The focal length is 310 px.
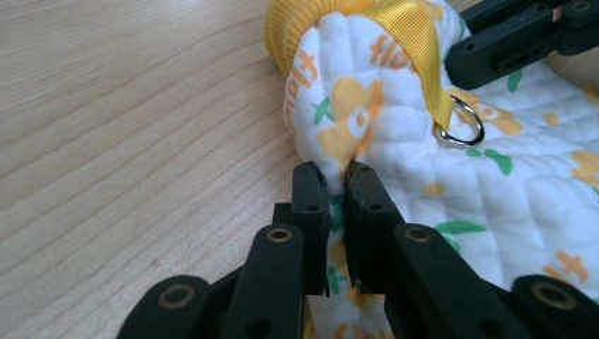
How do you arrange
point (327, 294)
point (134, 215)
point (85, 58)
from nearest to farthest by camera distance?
point (327, 294), point (134, 215), point (85, 58)

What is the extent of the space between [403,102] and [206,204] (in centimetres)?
7.6

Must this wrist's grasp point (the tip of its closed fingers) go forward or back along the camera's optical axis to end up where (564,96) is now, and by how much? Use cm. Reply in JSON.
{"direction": "forward", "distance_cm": 2.9}

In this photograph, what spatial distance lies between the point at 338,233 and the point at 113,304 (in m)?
0.072

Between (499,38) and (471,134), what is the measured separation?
0.053 metres

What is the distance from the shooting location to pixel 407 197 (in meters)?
0.087

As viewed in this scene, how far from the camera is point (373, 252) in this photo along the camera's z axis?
72 mm

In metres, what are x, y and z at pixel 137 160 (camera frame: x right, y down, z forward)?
(-0.060, -0.003, 0.113)

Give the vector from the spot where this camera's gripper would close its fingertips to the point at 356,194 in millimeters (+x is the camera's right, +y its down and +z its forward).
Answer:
(4, 0, -38)

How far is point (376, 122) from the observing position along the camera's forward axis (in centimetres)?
9.2

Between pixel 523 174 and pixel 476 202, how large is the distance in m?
0.015

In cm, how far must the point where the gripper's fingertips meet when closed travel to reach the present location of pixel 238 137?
4.3

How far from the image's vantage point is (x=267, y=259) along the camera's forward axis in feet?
0.197

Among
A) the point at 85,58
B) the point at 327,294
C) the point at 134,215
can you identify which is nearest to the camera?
the point at 327,294

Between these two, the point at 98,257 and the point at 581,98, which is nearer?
the point at 98,257

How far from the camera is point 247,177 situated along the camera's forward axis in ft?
0.395

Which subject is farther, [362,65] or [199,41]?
[199,41]

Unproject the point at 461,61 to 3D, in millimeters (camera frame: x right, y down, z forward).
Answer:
(67, -44, 124)

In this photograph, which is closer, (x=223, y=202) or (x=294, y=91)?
(x=294, y=91)

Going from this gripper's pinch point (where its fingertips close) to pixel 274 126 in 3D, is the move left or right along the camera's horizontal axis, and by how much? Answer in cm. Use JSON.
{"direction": "left", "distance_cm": 2.1}

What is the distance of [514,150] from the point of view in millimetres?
90

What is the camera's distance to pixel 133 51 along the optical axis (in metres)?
0.133

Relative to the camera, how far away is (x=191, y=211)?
11.0 centimetres

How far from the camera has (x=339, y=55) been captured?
0.296 ft

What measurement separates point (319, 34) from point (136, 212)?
8.4 centimetres

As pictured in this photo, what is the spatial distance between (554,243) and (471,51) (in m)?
0.081

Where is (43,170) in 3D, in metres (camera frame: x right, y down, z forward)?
(-0.088, 0.000, 0.104)
